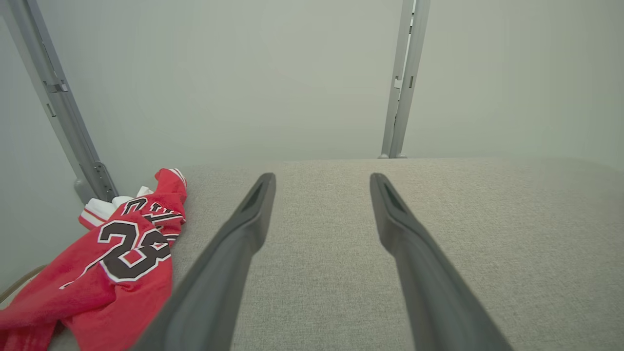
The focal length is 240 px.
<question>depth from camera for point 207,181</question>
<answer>0.439 m.</answer>
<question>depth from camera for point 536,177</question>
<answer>0.443 m.</answer>
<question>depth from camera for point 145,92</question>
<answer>0.696 m.</answer>
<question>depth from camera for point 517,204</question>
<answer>0.363 m.</answer>
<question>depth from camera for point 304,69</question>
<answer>0.689 m.</answer>
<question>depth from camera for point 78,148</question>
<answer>0.728 m.</answer>
